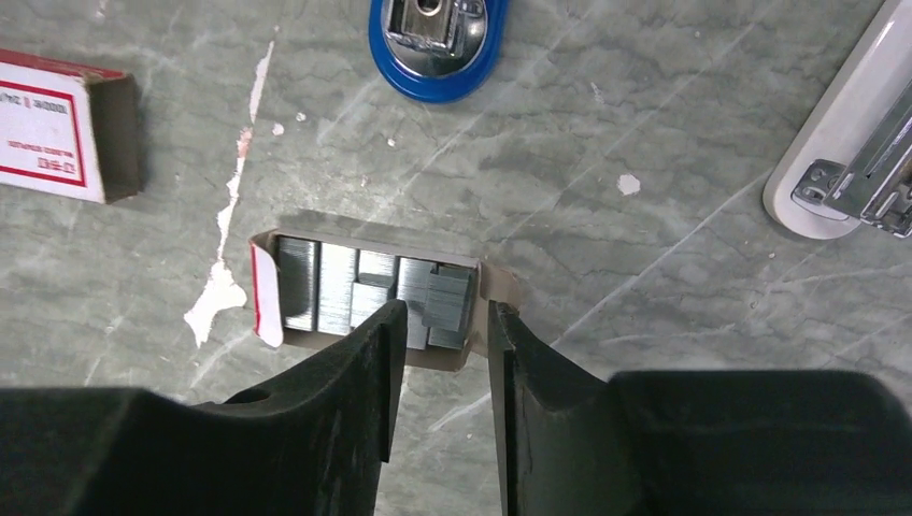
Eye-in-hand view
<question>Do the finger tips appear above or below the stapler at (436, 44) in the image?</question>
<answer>below</answer>
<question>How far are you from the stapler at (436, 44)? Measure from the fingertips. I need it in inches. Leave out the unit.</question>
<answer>3.1</answer>
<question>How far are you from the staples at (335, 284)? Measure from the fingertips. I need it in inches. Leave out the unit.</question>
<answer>1.6</answer>
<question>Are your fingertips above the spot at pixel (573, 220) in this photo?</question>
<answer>no</answer>
